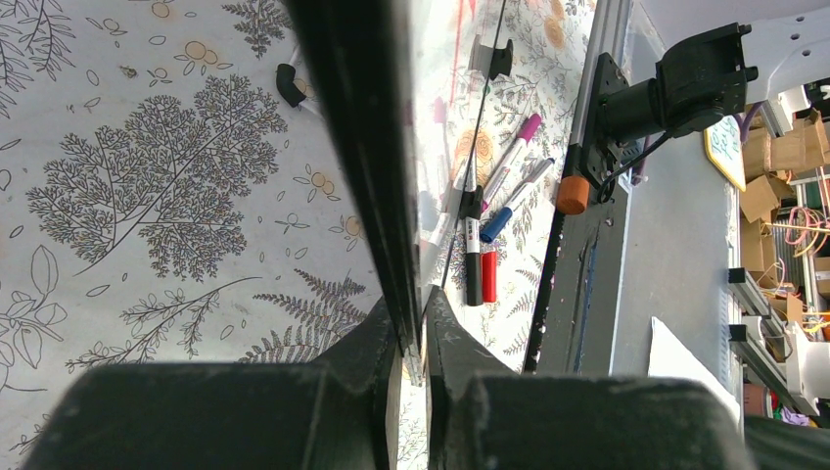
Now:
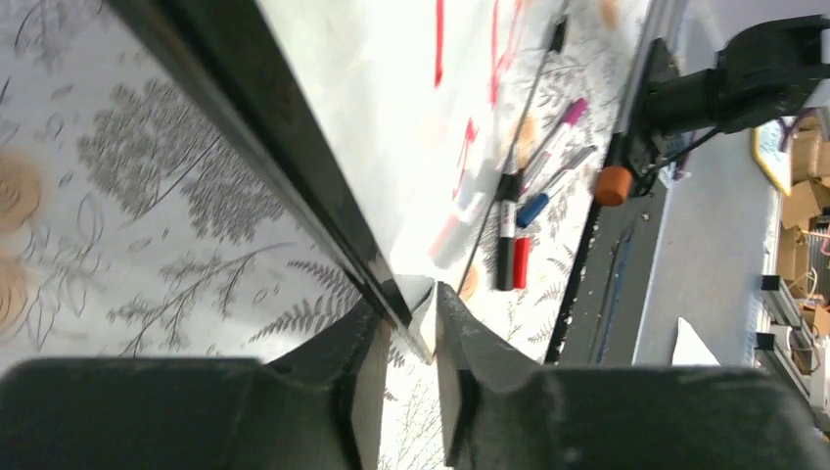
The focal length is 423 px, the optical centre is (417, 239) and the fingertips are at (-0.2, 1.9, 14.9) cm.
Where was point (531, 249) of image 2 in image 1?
[499, 263]
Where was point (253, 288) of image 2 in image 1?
[219, 324]
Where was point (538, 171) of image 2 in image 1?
[499, 187]
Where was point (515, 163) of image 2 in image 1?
[474, 180]
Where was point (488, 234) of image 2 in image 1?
[455, 251]
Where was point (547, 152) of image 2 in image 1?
[506, 167]
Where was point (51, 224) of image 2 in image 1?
[3, 279]
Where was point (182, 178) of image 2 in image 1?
[140, 221]
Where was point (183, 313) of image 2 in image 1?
[147, 356]
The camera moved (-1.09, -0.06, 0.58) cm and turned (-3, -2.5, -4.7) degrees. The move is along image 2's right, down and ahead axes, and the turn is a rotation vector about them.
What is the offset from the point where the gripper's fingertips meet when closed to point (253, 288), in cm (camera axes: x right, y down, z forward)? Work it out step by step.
Match in image 1: (219, 324)
Lens distortion: small
Without the rotation = (219, 324) rotated by (3, 2.5, 4.7) degrees = (237, 285)
Disparity in x = 237 - 253 = -16 px
Pixels from centre = 237 - 417 = -180 px
Depth = (focal length · move right - pixels from centre · move ahead) / disparity = (423 · (-1.09) - (-180) · 0.58) / (-16) = (-461.07 - (-104.4)) / (-16) = -356.67 / (-16) = 22.3 cm
Right of the camera = (x - centre x) · depth / focal length = (253 - 417) · 22.3 / 423 = -8.6 cm
Down from the camera = (y - centre y) · depth / focal length = (288 - 239) · 22.3 / 423 = 2.6 cm
From the fingertips = (right, down, depth) - fingertips = (-8.6, 2.6, 22.3) - (-0.2, 1.9, 14.9) = (-8.4, 0.7, 7.4) cm
Between the fingers? no
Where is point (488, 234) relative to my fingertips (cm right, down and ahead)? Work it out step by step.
Match in image 1: (455, 251)
Lens distortion: small
Without the rotation = (455, 251) rotated by (3, 2.5, 4.7) degrees = (473, 233)
Disparity in x = 473 - 488 = -15 px
Pixels from centre = 473 - 417 = 56 px
Depth = (focal length · move right - pixels from centre · move ahead) / disparity = (423 · (-1.09) - 56 · 0.58) / (-15) = (-461.07 - 32.48) / (-15) = -493.55 / (-15) = 32.9 cm
Right of the camera = (x - centre x) · depth / focal length = (488 - 417) · 32.9 / 423 = 5.5 cm
Down from the camera = (y - centre y) · depth / focal length = (234 - 239) · 32.9 / 423 = -0.4 cm
From the fingertips = (right, down, depth) - fingertips = (5.5, -0.4, 32.9) - (-0.2, 1.9, 14.9) = (5.7, -2.3, 18.0) cm
Between the fingers? no
